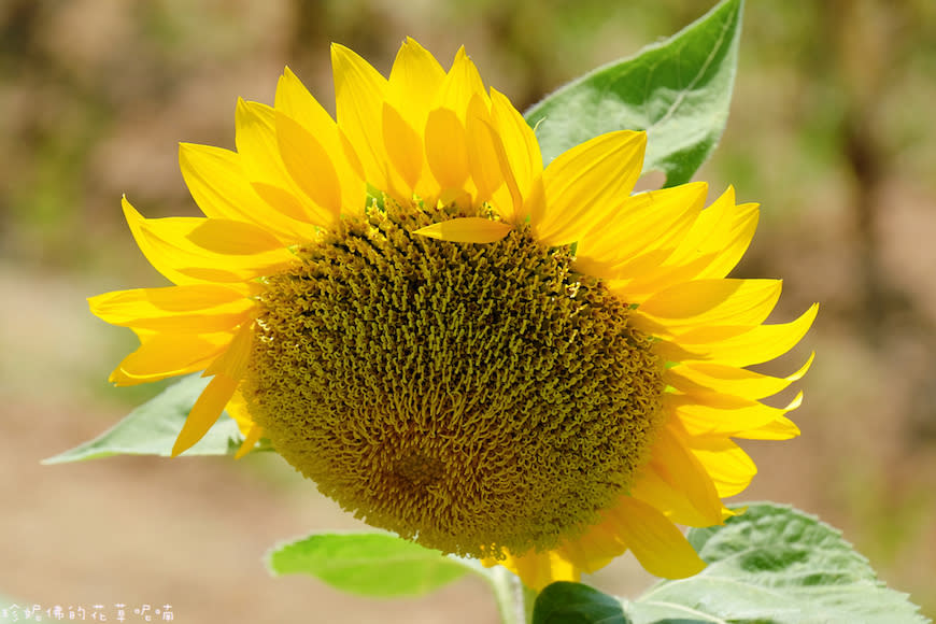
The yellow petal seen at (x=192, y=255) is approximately 0.02 m in width.
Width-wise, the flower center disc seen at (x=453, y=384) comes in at 0.11 m.
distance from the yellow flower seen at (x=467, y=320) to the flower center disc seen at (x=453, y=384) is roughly 0.02 m
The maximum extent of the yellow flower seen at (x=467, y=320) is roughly 0.19 m.
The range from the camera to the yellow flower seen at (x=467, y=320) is 0.35 m.
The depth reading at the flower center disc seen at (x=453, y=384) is 0.35 m.
